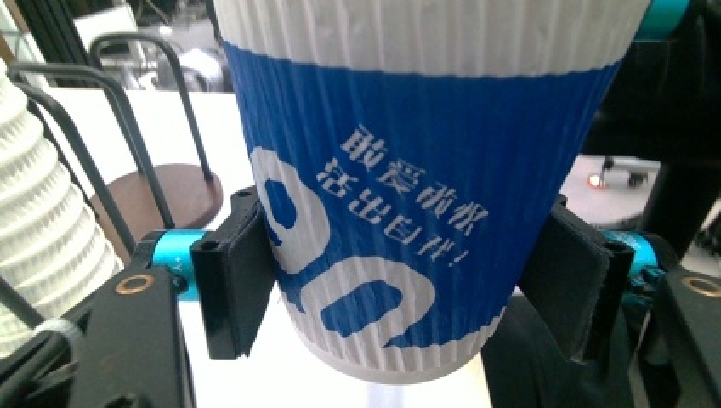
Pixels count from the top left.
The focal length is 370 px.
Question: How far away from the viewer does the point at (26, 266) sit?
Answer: ~17.3 cm.

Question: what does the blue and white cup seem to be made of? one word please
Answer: paper

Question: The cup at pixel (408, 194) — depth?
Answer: ~6.0 cm.

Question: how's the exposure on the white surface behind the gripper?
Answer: very bright, looks washed out

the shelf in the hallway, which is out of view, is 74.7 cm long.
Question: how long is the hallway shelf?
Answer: 74.7 cm

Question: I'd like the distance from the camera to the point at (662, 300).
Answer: ~6.5 cm.

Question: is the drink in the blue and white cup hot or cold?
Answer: can't tell its temperature, or even if there's a drink in it, from this photo.

